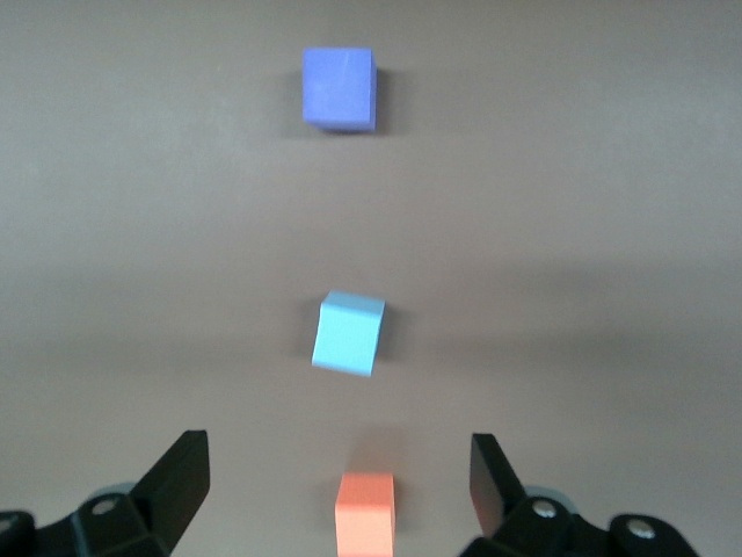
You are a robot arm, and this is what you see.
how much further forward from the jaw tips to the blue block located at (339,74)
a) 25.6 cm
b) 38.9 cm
a) 25.6 cm
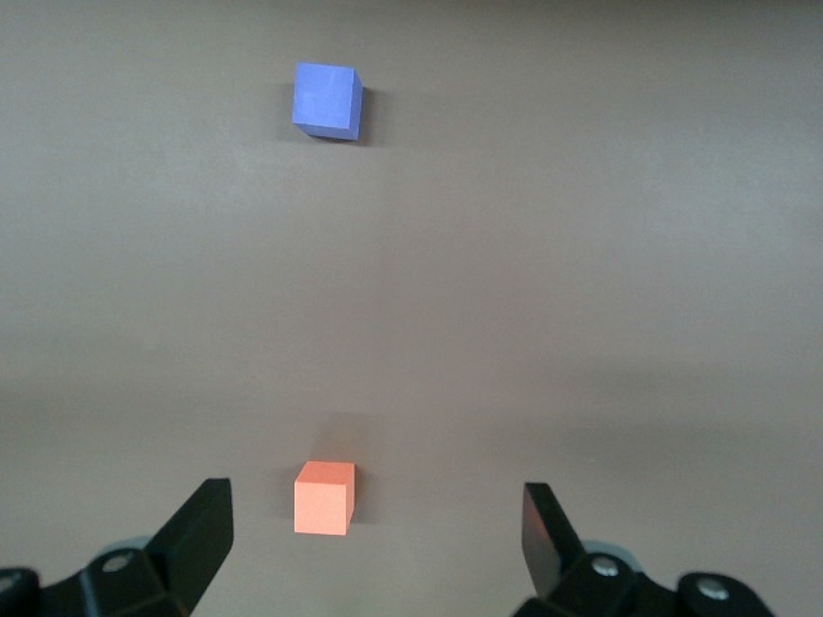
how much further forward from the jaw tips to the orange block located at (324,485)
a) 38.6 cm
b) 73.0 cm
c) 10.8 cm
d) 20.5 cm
a) 38.6 cm
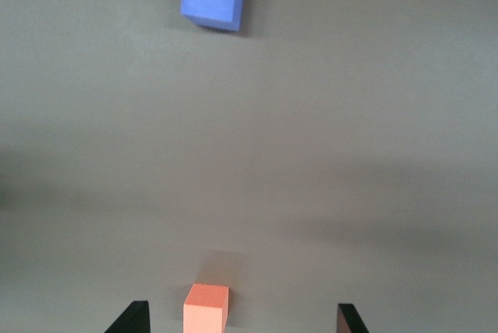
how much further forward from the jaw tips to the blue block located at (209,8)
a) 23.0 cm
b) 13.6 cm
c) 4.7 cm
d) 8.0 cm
a) 23.0 cm
